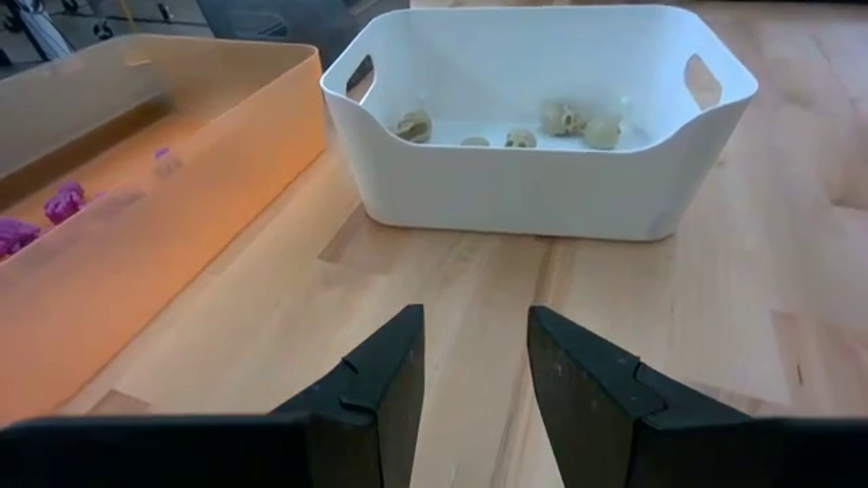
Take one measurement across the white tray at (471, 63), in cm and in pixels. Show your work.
True size ≈ 17.7 cm
Edges: (335, 122), (737, 122)
Size in pixels = 737 − 335 = 402 px
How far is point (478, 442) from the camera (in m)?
0.160
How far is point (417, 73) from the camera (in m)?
0.312
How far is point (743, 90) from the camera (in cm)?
18.2
